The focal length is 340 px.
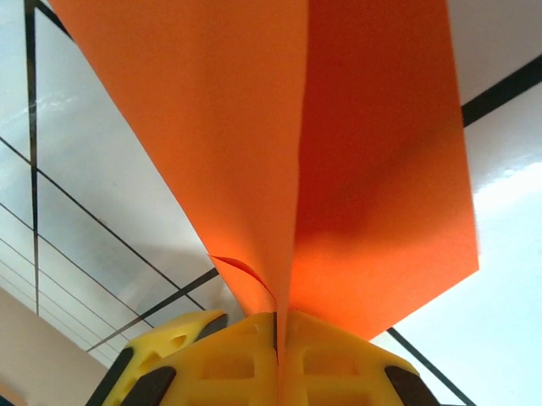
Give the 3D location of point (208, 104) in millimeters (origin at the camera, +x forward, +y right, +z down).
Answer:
(88, -16, -27)

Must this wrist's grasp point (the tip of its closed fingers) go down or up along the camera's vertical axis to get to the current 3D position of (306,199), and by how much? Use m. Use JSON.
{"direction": "up", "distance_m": 0.036}

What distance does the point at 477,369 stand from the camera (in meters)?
0.109

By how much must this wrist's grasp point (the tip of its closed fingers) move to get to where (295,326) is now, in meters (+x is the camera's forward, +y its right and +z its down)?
(-0.014, 0.004, -0.006)

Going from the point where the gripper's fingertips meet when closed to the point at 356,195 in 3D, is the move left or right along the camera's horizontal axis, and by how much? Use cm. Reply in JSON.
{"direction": "right", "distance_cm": 1.9}

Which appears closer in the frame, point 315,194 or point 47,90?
point 315,194

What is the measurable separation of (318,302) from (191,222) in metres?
0.056

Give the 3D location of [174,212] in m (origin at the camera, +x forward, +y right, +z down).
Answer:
(0.134, -0.039, 0.002)

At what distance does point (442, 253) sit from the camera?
0.084m

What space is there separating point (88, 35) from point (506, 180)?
0.359 ft

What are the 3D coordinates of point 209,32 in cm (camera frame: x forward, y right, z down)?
(7.4, -1.4, -3.9)

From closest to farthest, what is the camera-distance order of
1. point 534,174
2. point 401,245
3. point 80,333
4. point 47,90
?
point 534,174 < point 401,245 < point 47,90 < point 80,333

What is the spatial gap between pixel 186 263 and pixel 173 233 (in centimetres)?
2.0

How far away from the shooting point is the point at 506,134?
0.201 feet

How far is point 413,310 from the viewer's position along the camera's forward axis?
0.101 meters

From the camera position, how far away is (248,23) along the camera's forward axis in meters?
0.068

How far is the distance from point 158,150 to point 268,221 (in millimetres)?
43

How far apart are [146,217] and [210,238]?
0.122ft

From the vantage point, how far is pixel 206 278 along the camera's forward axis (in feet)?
0.522

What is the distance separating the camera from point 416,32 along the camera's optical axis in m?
0.057

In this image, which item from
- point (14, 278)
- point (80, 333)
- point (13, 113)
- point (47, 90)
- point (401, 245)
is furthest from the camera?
point (80, 333)

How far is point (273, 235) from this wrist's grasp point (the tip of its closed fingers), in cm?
2.9

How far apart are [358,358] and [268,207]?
0.049 metres

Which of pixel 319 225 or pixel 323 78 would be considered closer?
pixel 323 78

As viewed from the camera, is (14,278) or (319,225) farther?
(14,278)

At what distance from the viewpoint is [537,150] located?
6.1cm

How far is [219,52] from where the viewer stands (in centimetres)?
7.6
